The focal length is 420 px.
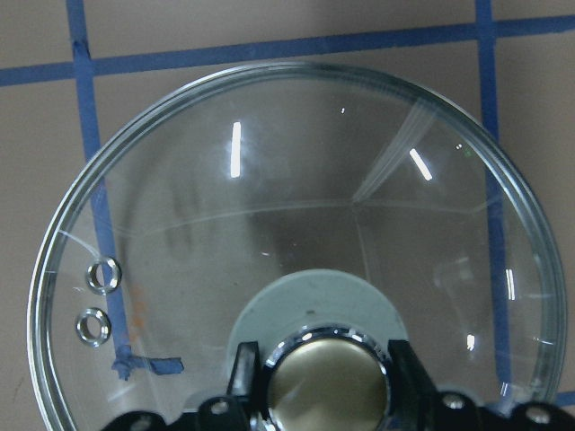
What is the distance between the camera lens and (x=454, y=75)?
0.812 feet

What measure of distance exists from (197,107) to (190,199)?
0.175 ft

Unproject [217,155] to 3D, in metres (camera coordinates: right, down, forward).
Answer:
(-0.043, -0.034, 0.240)

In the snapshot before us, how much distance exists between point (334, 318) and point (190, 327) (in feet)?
0.43

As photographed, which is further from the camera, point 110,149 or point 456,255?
point 456,255

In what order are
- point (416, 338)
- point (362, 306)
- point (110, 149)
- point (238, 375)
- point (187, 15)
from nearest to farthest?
point (238, 375)
point (362, 306)
point (110, 149)
point (187, 15)
point (416, 338)

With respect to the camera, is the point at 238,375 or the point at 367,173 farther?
the point at 367,173

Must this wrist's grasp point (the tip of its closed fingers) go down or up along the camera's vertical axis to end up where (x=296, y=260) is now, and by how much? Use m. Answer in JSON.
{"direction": "up", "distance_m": 0.031}

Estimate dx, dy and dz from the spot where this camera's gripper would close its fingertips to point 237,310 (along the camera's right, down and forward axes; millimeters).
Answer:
(-45, 0, 95)

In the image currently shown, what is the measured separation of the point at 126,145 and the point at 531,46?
0.24 metres

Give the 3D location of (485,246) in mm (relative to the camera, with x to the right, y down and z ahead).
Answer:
(119, 19, 254)

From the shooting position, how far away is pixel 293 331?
150 millimetres

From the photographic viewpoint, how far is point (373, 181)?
24.5 cm

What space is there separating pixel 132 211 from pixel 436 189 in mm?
180

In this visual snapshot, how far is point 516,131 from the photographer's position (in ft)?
0.83

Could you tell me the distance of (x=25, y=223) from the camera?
0.814ft

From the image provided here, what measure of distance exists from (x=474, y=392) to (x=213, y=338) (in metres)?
0.17

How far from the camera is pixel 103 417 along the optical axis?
261mm

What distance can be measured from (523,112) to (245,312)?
0.21 meters

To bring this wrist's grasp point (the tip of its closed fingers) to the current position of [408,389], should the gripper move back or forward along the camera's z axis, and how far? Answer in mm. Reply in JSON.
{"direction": "back", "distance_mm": 33}

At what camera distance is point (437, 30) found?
245mm

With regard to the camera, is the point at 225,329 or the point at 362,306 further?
the point at 225,329

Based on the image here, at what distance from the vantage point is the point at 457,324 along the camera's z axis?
0.26 m

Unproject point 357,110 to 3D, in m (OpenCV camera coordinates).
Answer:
(0.037, -0.059, 0.236)

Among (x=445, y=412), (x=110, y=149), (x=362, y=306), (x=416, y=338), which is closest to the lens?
(x=445, y=412)

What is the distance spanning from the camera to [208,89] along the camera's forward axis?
0.21 metres

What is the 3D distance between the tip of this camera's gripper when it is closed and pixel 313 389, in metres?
0.03
